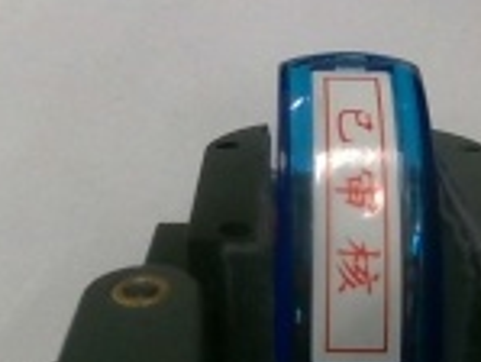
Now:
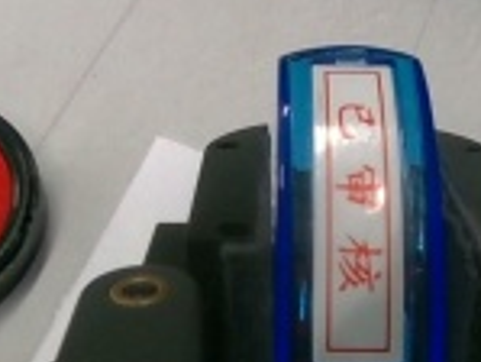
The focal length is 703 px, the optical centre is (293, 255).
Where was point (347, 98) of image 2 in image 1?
moved
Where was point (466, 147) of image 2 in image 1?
on the gripper
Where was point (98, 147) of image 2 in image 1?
out of view
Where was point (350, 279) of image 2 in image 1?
moved
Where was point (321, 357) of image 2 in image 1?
moved
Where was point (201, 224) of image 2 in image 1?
on the gripper
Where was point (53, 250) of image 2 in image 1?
out of view
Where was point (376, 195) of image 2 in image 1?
moved
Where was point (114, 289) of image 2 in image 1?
on the gripper
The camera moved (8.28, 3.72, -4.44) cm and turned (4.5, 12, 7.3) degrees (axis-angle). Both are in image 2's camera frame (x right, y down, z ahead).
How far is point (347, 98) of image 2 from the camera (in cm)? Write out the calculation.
Match in image 1: it moved, so can't triangulate
Depth: about 9.7 cm
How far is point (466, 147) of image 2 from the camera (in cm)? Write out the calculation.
Match in image 1: it moves with the camera, so can't triangulate
Depth: about 11.0 cm
